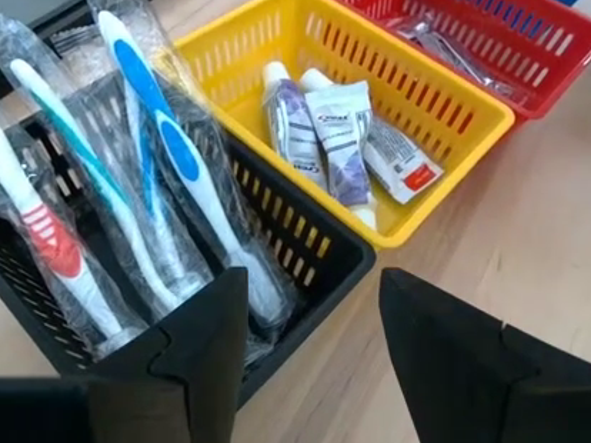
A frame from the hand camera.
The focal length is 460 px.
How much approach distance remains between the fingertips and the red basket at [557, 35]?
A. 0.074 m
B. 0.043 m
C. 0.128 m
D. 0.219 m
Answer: D. 0.219 m
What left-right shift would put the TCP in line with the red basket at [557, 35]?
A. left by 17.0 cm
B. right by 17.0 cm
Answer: B. right by 17.0 cm
